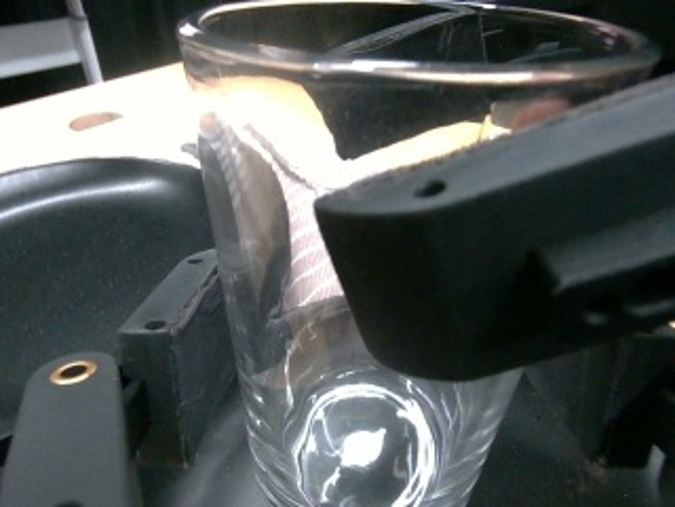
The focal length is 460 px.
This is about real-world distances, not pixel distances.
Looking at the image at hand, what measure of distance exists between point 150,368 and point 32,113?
0.451m

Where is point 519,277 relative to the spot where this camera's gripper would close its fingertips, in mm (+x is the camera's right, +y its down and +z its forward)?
(7, -6, -76)

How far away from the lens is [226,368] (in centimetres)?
8.9

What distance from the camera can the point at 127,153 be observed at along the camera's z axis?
369 millimetres

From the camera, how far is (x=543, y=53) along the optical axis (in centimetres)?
8.0

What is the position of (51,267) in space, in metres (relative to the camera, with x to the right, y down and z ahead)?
(-0.157, 0.008, 0.249)

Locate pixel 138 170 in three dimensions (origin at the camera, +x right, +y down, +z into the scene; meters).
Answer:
(-0.134, -0.056, 0.306)

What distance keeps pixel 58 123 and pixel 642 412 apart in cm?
46.5

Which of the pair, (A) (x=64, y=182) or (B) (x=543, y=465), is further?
(A) (x=64, y=182)

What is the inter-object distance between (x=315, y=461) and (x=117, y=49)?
217.4 cm

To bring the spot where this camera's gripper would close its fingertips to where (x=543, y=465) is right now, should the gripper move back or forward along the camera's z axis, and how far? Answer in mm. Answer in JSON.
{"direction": "forward", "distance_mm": 61}

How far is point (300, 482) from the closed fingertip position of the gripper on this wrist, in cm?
4.7

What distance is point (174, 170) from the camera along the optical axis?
0.305m

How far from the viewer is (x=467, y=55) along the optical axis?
0.282 feet

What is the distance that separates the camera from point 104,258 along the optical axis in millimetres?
258

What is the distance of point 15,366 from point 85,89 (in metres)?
0.364

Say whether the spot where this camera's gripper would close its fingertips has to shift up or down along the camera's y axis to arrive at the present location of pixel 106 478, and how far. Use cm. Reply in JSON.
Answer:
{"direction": "down", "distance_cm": 1.7}

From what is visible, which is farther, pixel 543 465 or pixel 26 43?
pixel 26 43

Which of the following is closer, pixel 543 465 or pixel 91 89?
pixel 543 465

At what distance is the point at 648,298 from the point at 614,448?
4.8cm

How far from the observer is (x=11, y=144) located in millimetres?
365

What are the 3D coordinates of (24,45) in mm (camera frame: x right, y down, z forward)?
(-1038, -689, 1492)

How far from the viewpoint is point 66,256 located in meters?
0.256

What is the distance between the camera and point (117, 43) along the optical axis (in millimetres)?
1848

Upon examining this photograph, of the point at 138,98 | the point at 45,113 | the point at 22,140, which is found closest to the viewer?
the point at 22,140

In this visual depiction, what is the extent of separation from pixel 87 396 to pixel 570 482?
175mm

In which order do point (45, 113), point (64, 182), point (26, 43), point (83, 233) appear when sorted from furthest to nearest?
point (26, 43)
point (45, 113)
point (64, 182)
point (83, 233)
